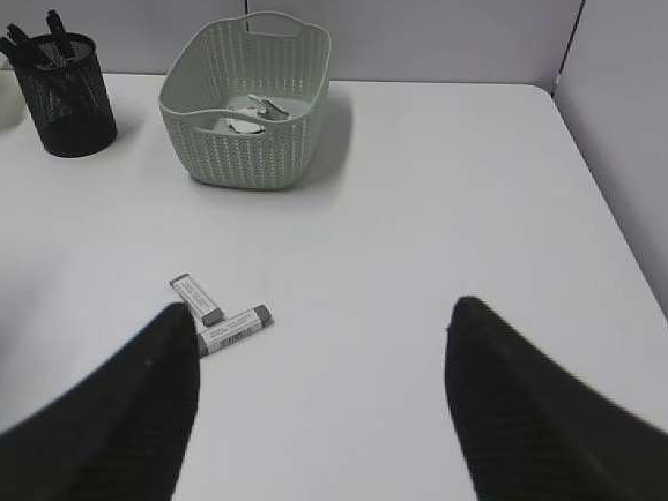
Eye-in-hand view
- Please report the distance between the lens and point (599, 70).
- About 24.0 inches.
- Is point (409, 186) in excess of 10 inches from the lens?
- Yep.
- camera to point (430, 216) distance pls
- About 21.3 inches.
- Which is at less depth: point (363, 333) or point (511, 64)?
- Point (363, 333).
